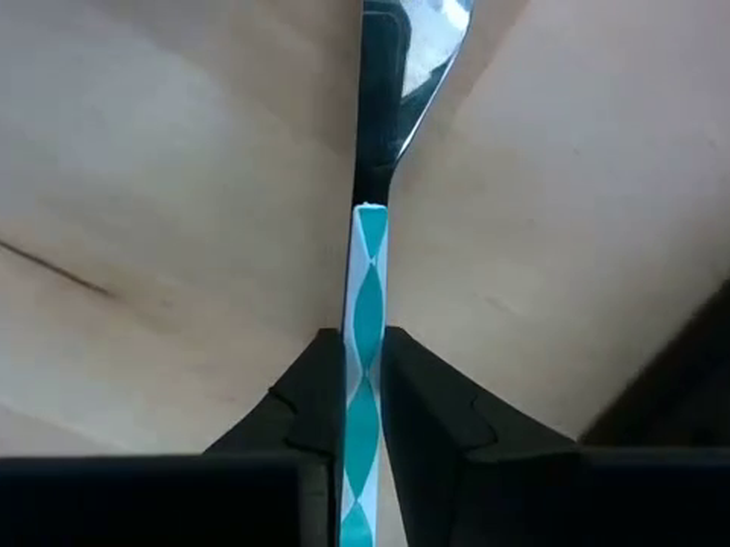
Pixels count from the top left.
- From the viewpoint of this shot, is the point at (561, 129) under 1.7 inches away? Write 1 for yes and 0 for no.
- 0
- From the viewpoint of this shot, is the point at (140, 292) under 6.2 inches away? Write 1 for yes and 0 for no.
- 1
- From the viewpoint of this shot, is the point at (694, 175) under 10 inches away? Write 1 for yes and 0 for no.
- 1
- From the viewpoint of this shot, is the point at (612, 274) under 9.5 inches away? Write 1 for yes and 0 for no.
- 1
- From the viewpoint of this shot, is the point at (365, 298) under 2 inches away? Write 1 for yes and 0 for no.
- 0
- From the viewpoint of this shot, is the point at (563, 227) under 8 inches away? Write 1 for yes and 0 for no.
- 1
